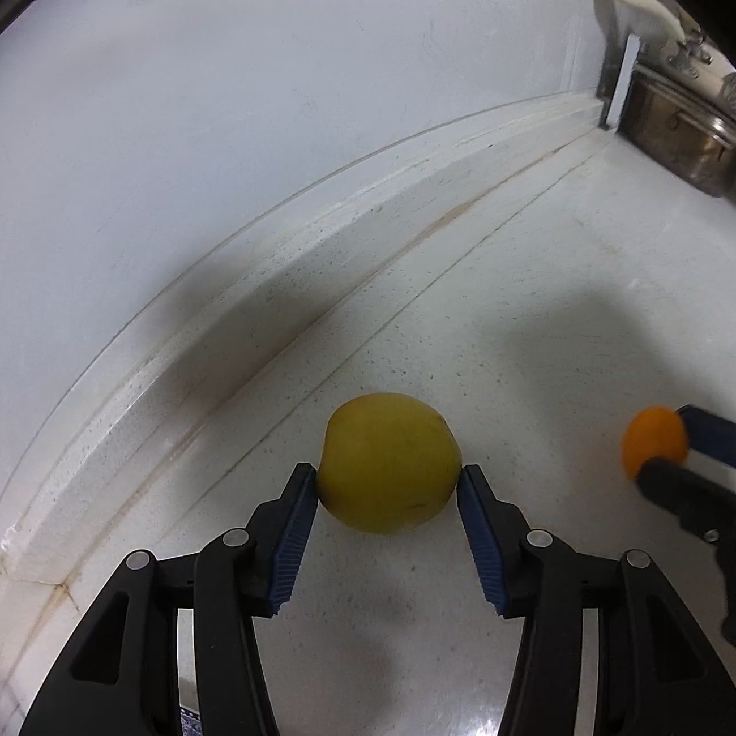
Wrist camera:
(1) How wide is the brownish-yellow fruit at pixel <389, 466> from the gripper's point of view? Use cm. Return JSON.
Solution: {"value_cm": 4.4}
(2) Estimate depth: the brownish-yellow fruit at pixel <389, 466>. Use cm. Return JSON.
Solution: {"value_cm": 10.0}
